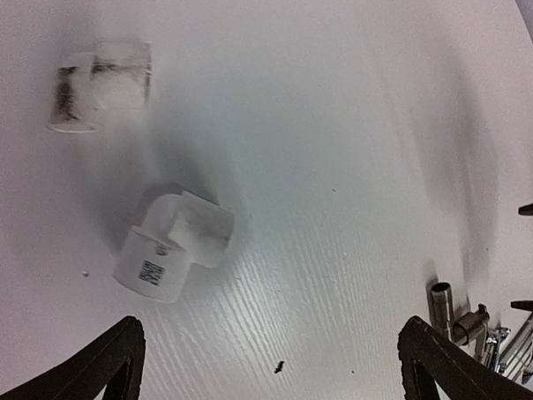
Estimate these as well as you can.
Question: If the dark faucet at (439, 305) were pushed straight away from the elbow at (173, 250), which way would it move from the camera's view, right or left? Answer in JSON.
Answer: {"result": "right"}

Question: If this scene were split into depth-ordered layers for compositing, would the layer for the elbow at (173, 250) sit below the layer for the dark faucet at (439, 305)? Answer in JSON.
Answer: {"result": "no"}

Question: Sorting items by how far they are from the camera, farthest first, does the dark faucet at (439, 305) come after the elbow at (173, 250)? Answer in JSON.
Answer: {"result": "no"}

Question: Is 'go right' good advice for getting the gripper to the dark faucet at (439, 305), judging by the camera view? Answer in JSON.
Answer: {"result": "yes"}

